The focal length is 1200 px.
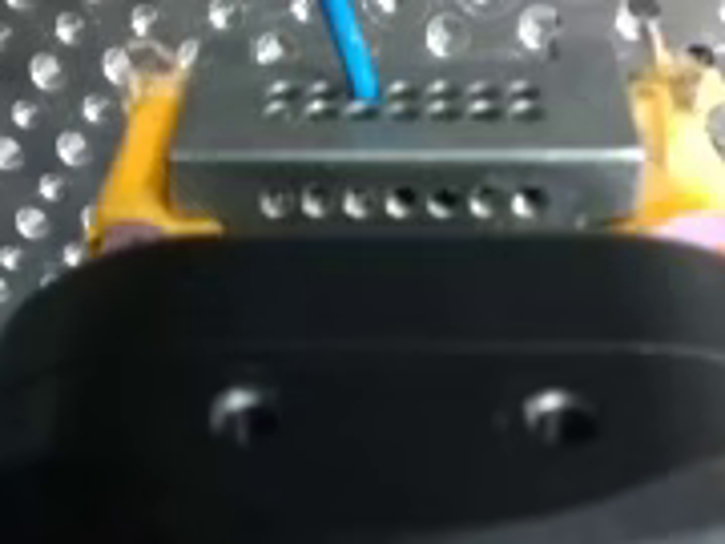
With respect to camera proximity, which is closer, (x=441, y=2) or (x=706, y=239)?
(x=706, y=239)

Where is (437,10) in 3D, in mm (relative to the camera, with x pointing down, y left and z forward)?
(-56, -16, 256)

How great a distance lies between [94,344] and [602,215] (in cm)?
5.6

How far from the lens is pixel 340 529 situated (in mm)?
72

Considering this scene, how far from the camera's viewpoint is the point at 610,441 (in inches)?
3.04

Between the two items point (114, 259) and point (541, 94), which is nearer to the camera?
point (114, 259)

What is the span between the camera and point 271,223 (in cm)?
12.3

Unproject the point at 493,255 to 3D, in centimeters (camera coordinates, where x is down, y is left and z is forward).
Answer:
(-0.1, -1.0, 9.4)

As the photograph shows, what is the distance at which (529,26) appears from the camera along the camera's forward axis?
0.25 meters

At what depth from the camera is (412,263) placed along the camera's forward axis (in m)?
0.09

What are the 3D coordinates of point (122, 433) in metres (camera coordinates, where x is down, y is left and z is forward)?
(0.011, 0.016, 0.079)

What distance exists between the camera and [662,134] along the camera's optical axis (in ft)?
0.42

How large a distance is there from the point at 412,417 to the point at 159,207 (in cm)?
5.1

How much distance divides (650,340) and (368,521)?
0.03m

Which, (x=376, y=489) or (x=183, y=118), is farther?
(x=183, y=118)

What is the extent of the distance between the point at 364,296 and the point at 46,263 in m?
0.25

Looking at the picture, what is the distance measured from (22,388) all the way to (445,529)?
0.03 m

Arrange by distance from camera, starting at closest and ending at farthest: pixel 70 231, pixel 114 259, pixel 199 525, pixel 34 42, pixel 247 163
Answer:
pixel 199 525 < pixel 114 259 < pixel 247 163 < pixel 34 42 < pixel 70 231

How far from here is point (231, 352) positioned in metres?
0.09

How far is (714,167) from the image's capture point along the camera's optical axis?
125 mm

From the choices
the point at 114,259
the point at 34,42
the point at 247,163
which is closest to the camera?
the point at 114,259

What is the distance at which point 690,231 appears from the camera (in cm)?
12.0

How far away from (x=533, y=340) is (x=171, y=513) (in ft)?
0.09
